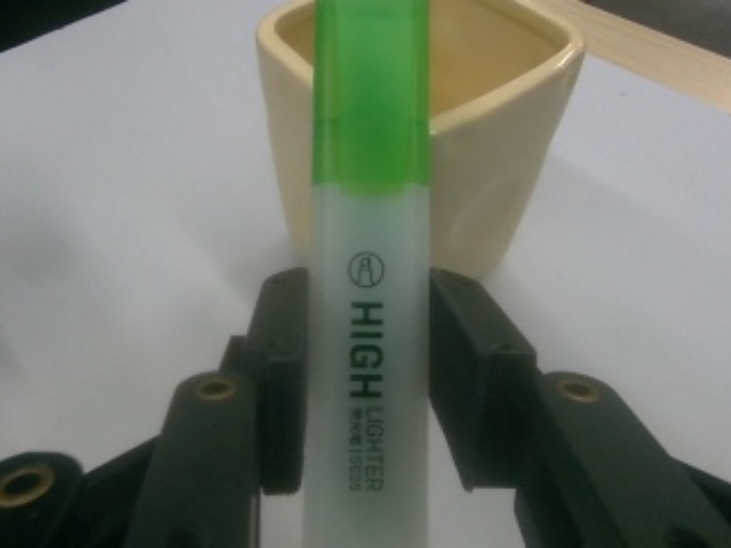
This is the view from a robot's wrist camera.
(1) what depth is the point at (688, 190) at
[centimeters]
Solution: 27.8 cm
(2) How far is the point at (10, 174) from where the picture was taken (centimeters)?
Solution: 27.3 cm
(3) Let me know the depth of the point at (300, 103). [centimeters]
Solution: 15.8 cm
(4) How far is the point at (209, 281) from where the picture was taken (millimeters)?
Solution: 238 mm
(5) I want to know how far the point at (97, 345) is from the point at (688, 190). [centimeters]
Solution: 30.9 cm
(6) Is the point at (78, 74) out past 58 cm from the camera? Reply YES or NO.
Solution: NO
